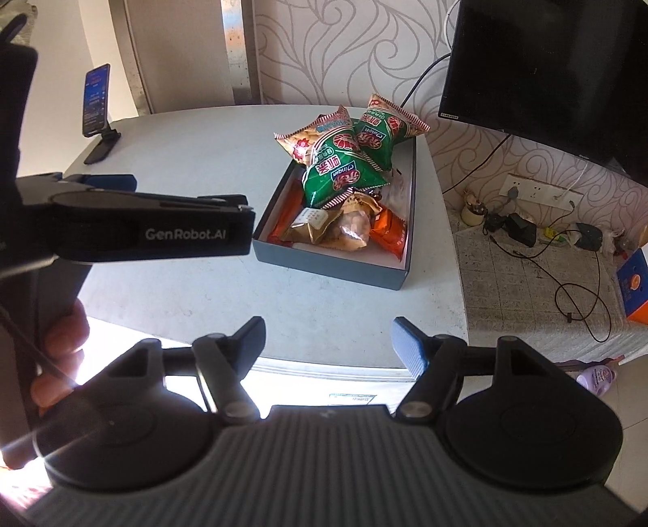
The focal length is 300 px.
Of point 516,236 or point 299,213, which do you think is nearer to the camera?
point 299,213

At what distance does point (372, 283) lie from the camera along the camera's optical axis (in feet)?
1.07

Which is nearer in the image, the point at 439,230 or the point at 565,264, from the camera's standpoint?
the point at 439,230

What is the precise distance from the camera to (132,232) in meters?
0.09

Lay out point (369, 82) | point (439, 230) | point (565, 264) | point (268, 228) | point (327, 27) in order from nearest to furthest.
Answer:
point (268, 228) < point (439, 230) < point (327, 27) < point (369, 82) < point (565, 264)

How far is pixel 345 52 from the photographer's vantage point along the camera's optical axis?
59.6cm

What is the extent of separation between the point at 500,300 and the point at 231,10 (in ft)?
3.24

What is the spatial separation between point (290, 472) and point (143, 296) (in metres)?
0.35

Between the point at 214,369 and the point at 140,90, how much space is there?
0.89m

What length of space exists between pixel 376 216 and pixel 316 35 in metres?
0.51

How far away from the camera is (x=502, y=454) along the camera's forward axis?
1.47 inches

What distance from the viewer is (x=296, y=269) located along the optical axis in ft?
1.12

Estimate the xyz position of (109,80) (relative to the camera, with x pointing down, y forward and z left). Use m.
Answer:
(-0.503, 0.613, 0.657)

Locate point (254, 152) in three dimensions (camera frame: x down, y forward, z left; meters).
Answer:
(-0.165, 0.487, 0.128)

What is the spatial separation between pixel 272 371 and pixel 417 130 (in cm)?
40.2

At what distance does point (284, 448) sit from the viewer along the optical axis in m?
0.04

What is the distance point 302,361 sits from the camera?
0.909ft

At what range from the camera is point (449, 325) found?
0.30m

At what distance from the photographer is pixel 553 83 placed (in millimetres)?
463

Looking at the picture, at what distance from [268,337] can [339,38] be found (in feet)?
2.11

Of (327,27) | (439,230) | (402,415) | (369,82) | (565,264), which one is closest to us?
(402,415)

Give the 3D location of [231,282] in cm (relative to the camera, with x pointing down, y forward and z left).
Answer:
(3.9, 33.0, 11.1)

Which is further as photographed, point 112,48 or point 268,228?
point 112,48
